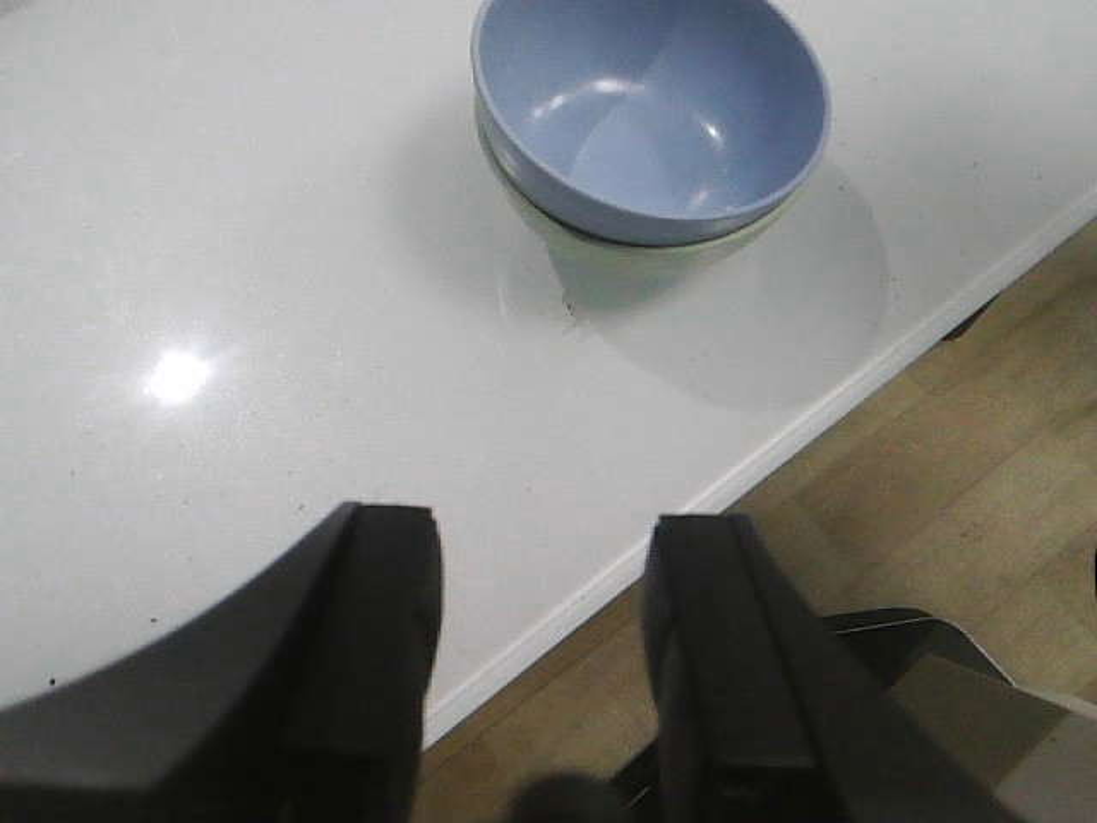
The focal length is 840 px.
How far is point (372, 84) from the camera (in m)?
0.391
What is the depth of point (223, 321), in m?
0.343
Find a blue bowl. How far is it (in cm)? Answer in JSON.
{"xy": [653, 120], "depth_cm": 36.1}
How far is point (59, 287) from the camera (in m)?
0.349
